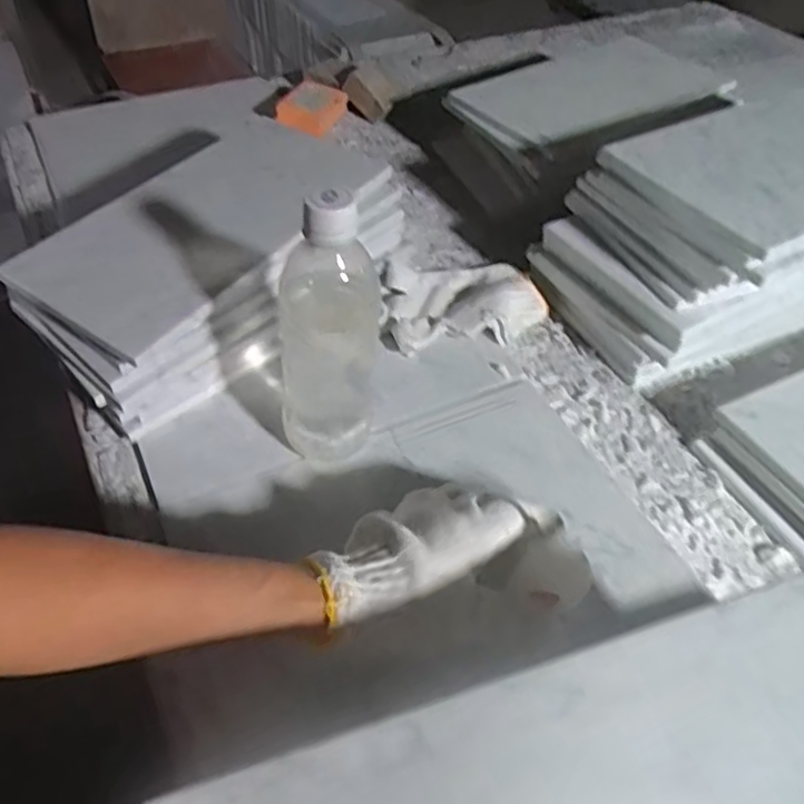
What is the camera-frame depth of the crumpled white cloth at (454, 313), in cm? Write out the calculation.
Edges: (384, 313), (547, 305)
Real span across the view ≈ 14.3 cm
Span in the image = sqrt((547 - 384)^2 + (313 - 305)^2) = 163 px
Focal length ≈ 720 px
Distance = focal length * real span / span in the image = 720 * 14.3 / 163 = 63.2 cm
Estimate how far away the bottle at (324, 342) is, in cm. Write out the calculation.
Edges: (330, 188), (329, 462)
Real span across the view ≈ 17.8 cm
Span in the image = sqrt((330 - 329)^2 + (462 - 188)^2) = 274 px
Distance = focal length * real span / span in the image = 720 * 17.8 / 274 = 46.8 cm
